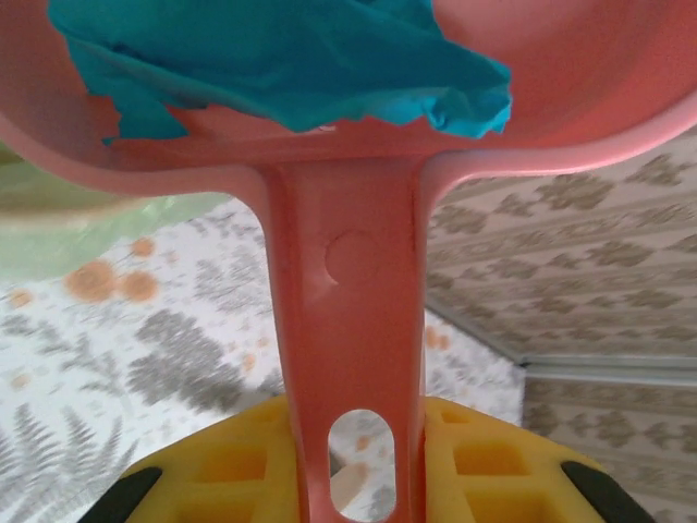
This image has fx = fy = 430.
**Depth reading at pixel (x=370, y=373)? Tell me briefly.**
Its depth is about 7.3 centimetres.

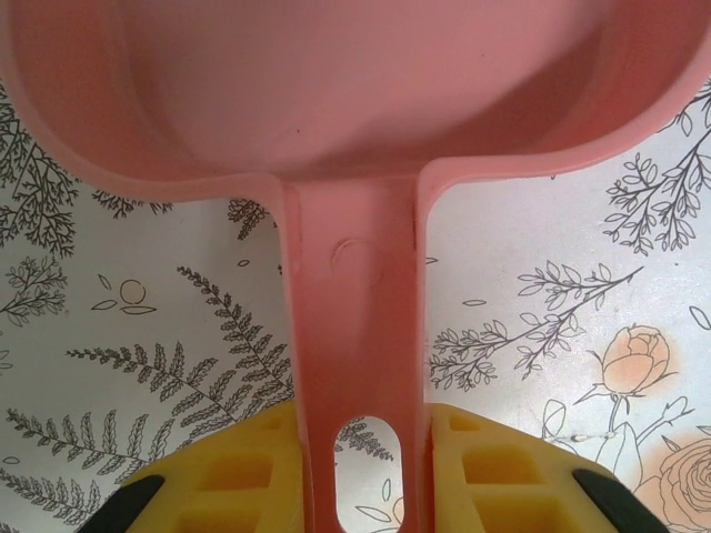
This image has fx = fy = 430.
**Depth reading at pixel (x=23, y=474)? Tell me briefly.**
Its depth is about 13.2 centimetres.

